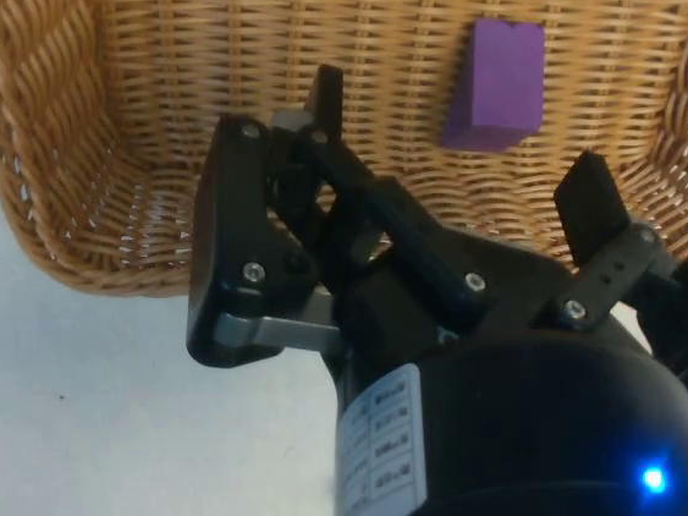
[request] For a 7.9 cm opening, is the block narrow enough?
A. No B. Yes
[reply] B
[request] So how long's the block?
A. 16 cm B. 11 cm C. 5 cm D. 8 cm
[reply] C
